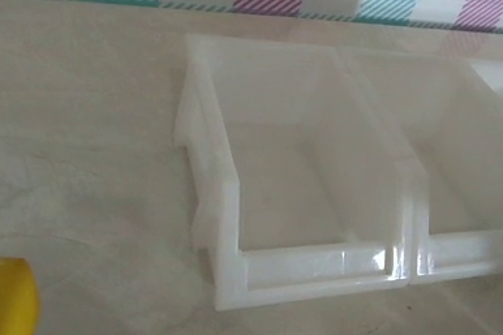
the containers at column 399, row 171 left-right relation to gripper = Right.
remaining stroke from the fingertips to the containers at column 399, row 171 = 0.19 m.
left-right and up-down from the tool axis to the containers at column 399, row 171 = Right 0.07 m and down 0.11 m.
